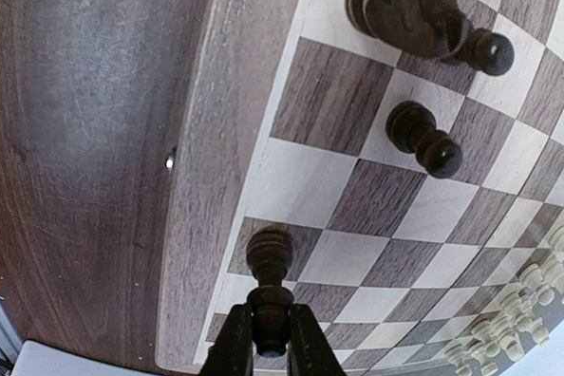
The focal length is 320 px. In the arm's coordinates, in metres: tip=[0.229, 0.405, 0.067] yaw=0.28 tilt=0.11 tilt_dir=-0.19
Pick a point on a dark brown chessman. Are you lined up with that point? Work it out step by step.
Dark brown chessman: at (413, 133)
Where the gripper would land: (270, 320)
Offset right in the image ≈ 0.042 m
Offset up in the image ≈ 0.055 m
Image right, in the arm's axes = (cos(yaw), sin(yaw)) = (cos(0.28), sin(0.28)) = (0.961, 0.276)
Image up, in the arm's axes = (-sin(yaw), cos(yaw)) = (-0.276, 0.961)
Move = offset right * image right + offset up * image up = 0.042 * (0.961, 0.276) + 0.055 * (-0.276, 0.961) = (0.025, 0.064) m
Target = tip + move = (0.229, 0.405) + (0.025, 0.064) = (0.254, 0.469) m
Distance to move = sqrt(0.025^2 + 0.064^2) = 0.069 m
Lined up (within 0.02 m)? 0.069 >= 0.02, so no
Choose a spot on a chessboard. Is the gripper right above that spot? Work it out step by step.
Chessboard: at (408, 256)
Where the gripper would land: (270, 320)
Offset right in the image ≈ 0.063 m
Offset up in the image ≈ -0.010 m (measured parallel to the ground, though from here the point appears above the landing spot)
Image right, in the arm's axes = (cos(yaw), sin(yaw)) = (cos(0.28), sin(0.28)) = (0.961, 0.276)
Image up, in the arm's axes = (-sin(yaw), cos(yaw)) = (-0.276, 0.961)
Move = offset right * image right + offset up * image up = 0.063 * (0.961, 0.276) + (-0.010) * (-0.276, 0.961) = (0.063, 0.008) m
Target = tip + move = (0.229, 0.405) + (0.063, 0.008) = (0.292, 0.413) m
Distance to move = sqrt(0.063^2 + 0.008^2) = 0.064 m
Lined up (within 0.02 m)? 0.064 >= 0.02, so no
